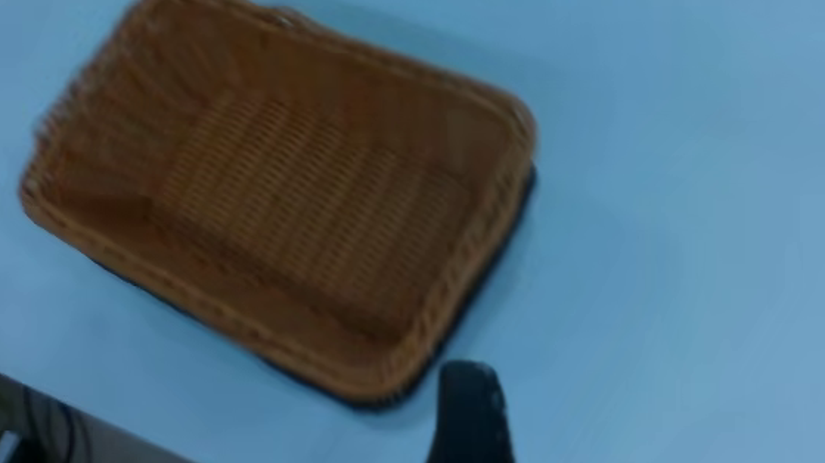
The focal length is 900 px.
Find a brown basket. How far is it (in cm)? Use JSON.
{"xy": [287, 186], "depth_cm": 65.1}
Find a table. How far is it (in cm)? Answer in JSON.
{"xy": [648, 40], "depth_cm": 67.2}
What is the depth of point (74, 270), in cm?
67.8
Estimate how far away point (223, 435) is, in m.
0.621
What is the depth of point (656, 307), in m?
0.607
